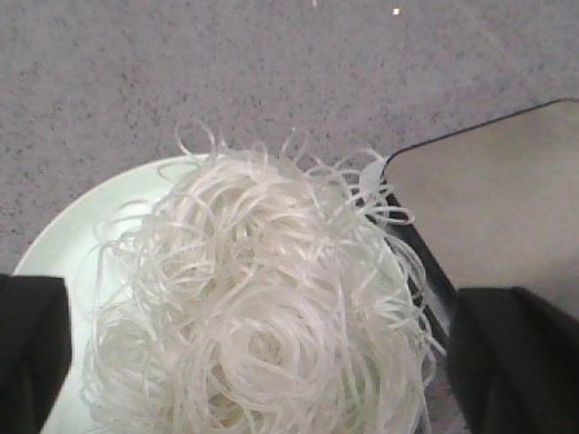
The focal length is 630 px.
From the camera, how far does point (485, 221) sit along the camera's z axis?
304mm

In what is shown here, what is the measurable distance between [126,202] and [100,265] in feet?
0.12

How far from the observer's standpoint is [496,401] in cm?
9.0

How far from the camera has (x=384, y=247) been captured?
0.29m

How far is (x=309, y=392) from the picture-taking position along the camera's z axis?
0.731ft

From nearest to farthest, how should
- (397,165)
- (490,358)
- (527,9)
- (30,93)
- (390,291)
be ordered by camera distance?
1. (490,358)
2. (390,291)
3. (397,165)
4. (30,93)
5. (527,9)

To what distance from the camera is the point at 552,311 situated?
0.310 ft

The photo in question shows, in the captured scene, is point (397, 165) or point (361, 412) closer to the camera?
point (361, 412)

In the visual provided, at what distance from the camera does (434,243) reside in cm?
29.5

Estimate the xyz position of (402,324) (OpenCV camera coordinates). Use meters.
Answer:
(0.047, 0.045, 0.270)

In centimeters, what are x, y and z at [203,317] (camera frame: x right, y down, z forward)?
(-3.1, 3.6, 23.0)

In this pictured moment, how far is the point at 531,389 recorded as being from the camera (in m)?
0.08

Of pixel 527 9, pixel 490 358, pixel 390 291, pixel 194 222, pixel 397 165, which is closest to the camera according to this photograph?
pixel 490 358

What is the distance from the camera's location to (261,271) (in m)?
0.24

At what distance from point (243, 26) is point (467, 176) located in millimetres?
195

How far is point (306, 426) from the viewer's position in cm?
22.5

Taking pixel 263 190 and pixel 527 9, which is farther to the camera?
pixel 527 9

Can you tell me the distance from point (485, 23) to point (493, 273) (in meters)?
0.23

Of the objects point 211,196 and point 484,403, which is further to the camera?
point 211,196

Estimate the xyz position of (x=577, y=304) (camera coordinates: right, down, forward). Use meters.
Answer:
(0.124, 0.037, 0.283)

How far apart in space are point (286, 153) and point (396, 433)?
0.17 meters

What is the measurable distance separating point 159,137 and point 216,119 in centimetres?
3.6

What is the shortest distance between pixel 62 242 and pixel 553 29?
0.35 metres
